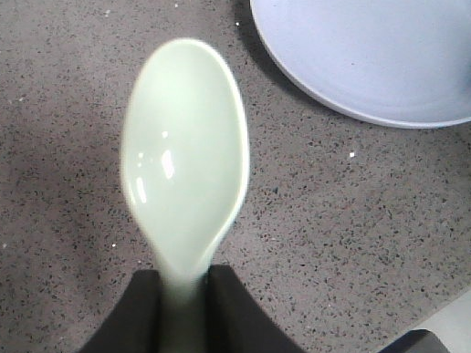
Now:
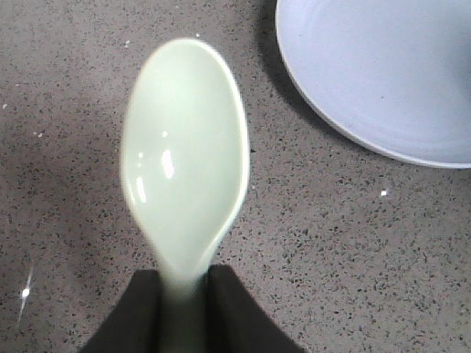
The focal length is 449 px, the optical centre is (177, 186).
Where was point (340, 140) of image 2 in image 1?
[311, 104]
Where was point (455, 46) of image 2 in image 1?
[424, 16]
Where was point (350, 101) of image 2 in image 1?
[321, 68]
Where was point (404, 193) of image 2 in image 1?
[371, 155]
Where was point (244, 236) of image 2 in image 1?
hidden
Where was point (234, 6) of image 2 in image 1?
out of view
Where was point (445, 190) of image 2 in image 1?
[411, 151]
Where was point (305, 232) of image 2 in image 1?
[274, 190]
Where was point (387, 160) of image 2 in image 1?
[356, 123]
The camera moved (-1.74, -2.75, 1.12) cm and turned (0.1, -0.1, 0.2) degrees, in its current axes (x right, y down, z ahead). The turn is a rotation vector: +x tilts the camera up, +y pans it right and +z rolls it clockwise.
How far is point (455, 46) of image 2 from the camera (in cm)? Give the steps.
Match in image 1: (424, 16)
Lens distortion: small
Corrected for the turn = (424, 16) rotated by (-0.1, 0.1, -0.2) degrees = (424, 16)
Parallax in x = 424 − 455 = -31 px
Pixels from centre = 424 − 177 = 247 px
Depth = (focal length × move right − pixels from centre × move ahead) ÷ parallax = (449 × (-1.74) − 247 × 1.12) ÷ (-31) = (-781.26 − 276.64) ÷ (-31) = -1057.9 ÷ (-31) = 34.1 cm
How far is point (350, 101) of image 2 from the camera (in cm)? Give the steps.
Match in image 1: (321, 68)
Lens distortion: small
Corrected for the turn = (321, 68) rotated by (-0.1, 0.1, -0.2) degrees = (321, 68)
Parallax in y = 68 − 101 = -33 px
Pixels from centre = 68 − 186 = -118 px
Depth = (focal length × move down − pixels from centre × move ahead) ÷ parallax = (449 × (-2.75) − (-118) × 1.12) ÷ (-33) = (-1234.75 − (-132.16)) ÷ (-33) = -1102.59 ÷ (-33) = 33.4 cm
